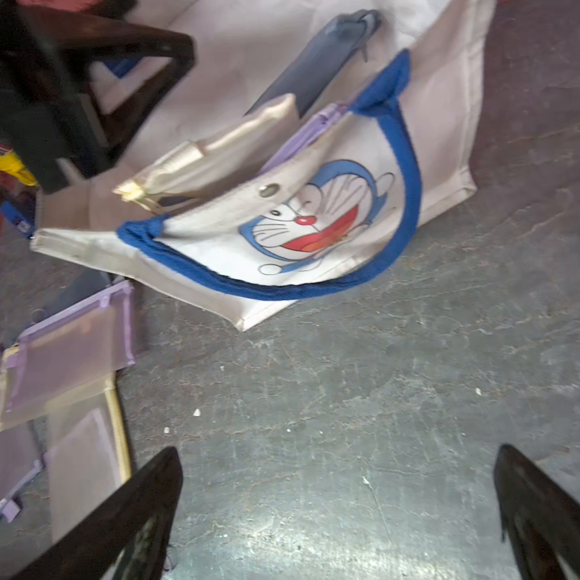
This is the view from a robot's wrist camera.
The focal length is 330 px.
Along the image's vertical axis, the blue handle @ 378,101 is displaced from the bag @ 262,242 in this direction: up.
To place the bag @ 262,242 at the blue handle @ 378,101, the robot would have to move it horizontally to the right in the image.
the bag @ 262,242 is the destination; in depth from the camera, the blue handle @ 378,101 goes farther
